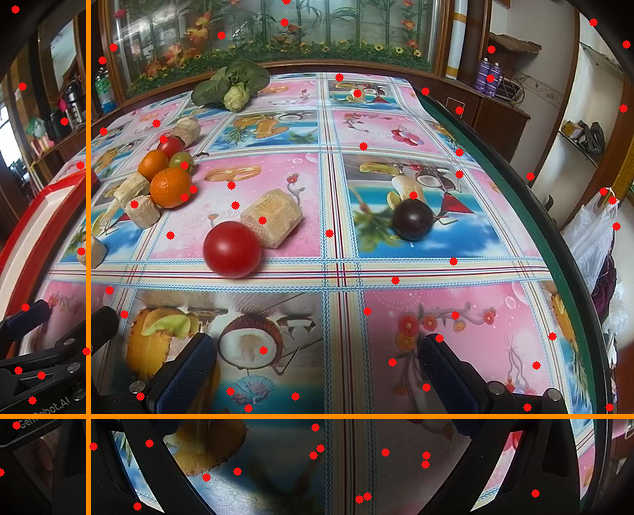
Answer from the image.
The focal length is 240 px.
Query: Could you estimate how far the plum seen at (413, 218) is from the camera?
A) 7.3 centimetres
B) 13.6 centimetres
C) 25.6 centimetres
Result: B) 13.6 centimetres
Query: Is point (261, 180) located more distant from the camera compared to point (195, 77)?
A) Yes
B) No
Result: B) No
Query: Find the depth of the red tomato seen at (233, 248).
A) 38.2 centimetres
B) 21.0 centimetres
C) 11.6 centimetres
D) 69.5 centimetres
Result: C) 11.6 centimetres
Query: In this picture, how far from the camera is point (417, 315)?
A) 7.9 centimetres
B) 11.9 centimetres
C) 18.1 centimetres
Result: B) 11.9 centimetres
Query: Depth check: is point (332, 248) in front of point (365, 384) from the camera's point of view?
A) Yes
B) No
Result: B) No
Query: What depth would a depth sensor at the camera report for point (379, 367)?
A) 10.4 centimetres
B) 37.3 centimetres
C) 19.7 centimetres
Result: A) 10.4 centimetres
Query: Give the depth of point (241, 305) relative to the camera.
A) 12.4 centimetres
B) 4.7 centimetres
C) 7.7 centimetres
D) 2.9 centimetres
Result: A) 12.4 centimetres
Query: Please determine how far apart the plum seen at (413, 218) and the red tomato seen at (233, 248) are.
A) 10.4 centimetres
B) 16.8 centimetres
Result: A) 10.4 centimetres
